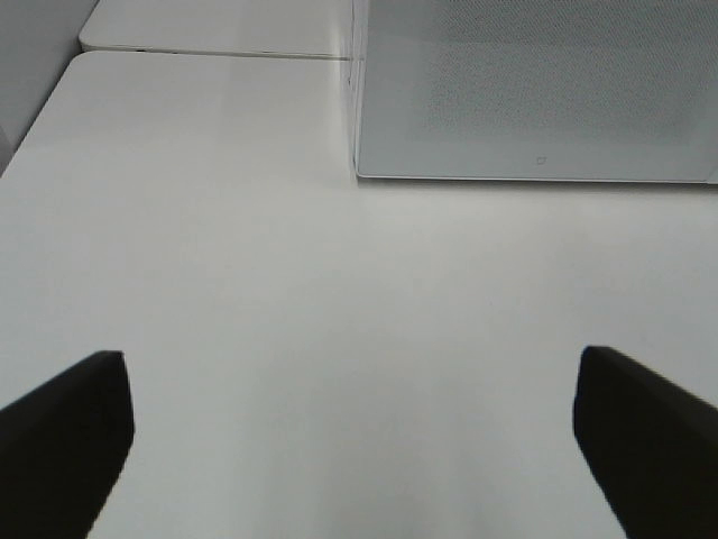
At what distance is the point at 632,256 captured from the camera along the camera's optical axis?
1.612 feet

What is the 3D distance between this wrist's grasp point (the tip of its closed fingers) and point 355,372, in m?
0.293

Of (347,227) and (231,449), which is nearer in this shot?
(231,449)

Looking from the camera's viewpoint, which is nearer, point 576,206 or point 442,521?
point 442,521

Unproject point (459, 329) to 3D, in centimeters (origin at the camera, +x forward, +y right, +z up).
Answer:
(43.5, 8.0, -6.6)

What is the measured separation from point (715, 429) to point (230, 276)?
1.337 ft

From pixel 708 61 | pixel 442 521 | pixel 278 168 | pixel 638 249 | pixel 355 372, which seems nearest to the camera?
pixel 442 521

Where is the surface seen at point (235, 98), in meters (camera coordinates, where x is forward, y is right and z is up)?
(0.621, -0.136, 0.164)

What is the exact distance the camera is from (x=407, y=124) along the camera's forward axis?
0.480 meters

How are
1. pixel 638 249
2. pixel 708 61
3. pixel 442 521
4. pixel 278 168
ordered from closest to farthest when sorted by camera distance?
pixel 442 521 → pixel 708 61 → pixel 638 249 → pixel 278 168

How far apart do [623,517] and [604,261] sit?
1.369 feet

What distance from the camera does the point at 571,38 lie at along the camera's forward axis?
0.427 metres

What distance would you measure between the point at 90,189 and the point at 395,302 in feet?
0.998

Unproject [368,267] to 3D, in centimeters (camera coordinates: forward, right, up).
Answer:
(47.2, 1.0, -1.9)

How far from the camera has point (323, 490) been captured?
353 millimetres

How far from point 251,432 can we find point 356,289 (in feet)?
0.461

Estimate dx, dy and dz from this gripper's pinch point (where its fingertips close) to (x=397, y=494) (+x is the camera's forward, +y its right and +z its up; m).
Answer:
(0.232, 0.026, -0.126)

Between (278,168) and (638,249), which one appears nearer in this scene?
(638,249)

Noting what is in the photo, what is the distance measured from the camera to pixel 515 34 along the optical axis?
0.422m

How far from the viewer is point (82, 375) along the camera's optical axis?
4.02 inches

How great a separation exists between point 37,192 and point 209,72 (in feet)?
0.785

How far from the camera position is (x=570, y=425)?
0.389 meters

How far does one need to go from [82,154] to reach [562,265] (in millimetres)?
466

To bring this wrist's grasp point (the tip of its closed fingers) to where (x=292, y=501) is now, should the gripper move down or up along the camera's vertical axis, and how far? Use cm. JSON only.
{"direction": "down", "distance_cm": 12.8}

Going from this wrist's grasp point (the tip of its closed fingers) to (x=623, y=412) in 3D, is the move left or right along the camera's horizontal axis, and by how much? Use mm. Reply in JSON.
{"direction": "right", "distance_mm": 49}

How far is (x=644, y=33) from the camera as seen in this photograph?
426 mm

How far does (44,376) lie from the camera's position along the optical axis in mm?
395
